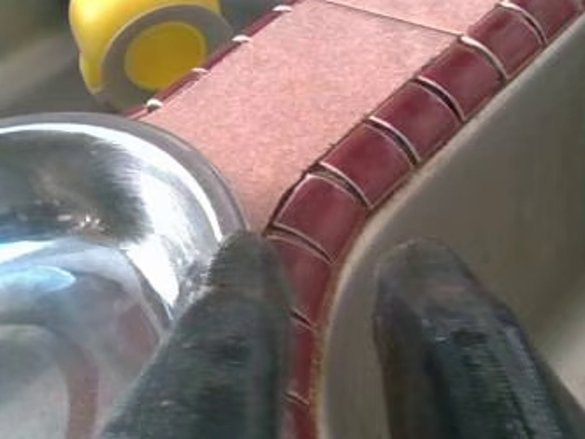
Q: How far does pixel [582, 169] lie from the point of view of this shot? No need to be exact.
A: 25 centimeters.
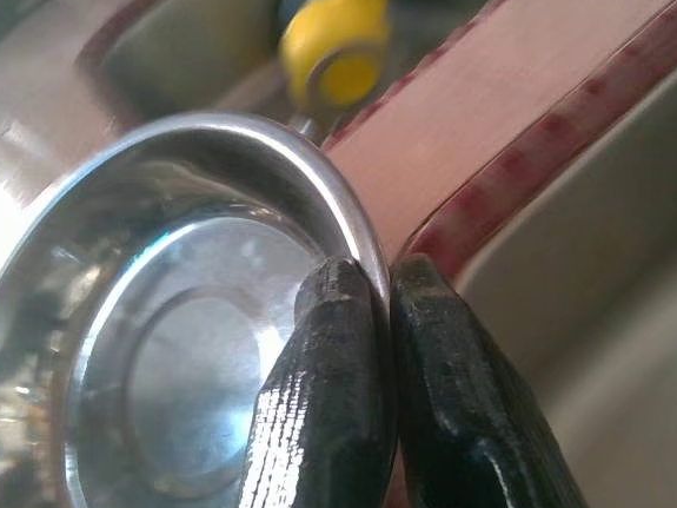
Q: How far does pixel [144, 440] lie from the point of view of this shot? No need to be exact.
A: 15 centimeters.
